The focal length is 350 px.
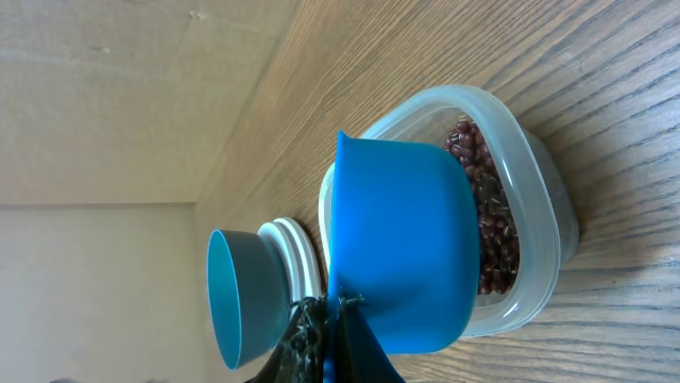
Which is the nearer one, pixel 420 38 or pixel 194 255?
pixel 420 38

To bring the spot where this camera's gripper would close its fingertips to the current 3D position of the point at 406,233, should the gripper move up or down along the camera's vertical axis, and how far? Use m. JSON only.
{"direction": "up", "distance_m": 0.023}

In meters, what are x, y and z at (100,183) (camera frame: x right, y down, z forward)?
(-0.613, -0.016, 0.884)

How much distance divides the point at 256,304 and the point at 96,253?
93.4 cm

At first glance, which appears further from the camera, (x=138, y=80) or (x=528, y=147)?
(x=138, y=80)

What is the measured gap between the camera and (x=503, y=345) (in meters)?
0.213

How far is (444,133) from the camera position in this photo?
197 mm

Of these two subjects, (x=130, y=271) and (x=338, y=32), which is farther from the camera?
(x=130, y=271)

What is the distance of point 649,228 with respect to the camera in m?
0.151

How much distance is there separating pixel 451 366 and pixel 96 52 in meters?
0.571

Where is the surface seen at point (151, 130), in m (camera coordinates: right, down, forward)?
(-0.373, -0.119, 0.689)

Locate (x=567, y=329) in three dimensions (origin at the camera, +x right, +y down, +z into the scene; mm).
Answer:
(122, 74, 181)

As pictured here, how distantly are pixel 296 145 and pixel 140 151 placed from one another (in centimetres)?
48.6

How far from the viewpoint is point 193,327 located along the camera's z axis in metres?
1.120

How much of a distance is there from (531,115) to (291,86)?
1.122 ft

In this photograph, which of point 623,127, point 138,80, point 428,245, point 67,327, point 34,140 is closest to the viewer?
point 428,245

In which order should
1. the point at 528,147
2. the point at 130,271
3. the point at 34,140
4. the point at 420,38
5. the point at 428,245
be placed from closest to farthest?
the point at 428,245 < the point at 528,147 < the point at 420,38 < the point at 34,140 < the point at 130,271

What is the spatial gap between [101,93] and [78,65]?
68 mm

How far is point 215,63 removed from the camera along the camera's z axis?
0.540 meters

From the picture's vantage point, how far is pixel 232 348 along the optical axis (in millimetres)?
443

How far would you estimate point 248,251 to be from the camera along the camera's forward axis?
1.280ft

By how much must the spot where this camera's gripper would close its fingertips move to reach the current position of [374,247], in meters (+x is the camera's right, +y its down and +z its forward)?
(0.011, -0.019, 0.001)

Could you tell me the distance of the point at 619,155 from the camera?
16.0 centimetres

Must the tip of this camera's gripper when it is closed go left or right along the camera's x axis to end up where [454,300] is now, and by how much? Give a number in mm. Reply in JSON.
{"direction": "right", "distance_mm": 33}

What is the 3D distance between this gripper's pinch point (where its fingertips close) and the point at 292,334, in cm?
2.6

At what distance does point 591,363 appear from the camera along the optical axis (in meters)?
0.172

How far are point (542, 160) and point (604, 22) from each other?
7.0 cm
